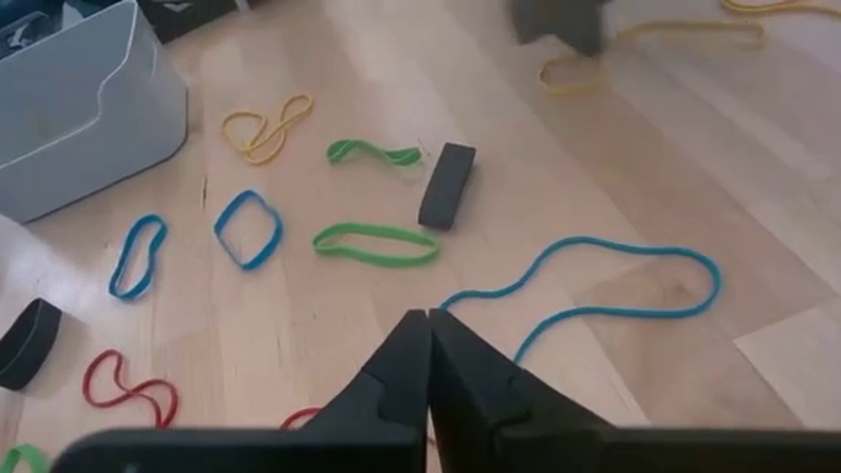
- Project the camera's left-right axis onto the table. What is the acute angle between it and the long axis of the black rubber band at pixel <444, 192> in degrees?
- Approx. 70°
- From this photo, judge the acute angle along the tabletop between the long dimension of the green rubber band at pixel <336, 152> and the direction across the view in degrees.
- Approx. 16°
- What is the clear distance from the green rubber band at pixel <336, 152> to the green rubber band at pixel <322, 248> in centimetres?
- Approx. 5 centimeters
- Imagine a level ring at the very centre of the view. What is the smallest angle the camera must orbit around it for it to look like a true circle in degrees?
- Approx. 39°
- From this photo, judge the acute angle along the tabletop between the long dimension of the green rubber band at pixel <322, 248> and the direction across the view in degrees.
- Approx. 21°
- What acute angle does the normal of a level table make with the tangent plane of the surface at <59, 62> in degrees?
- Approx. 2°
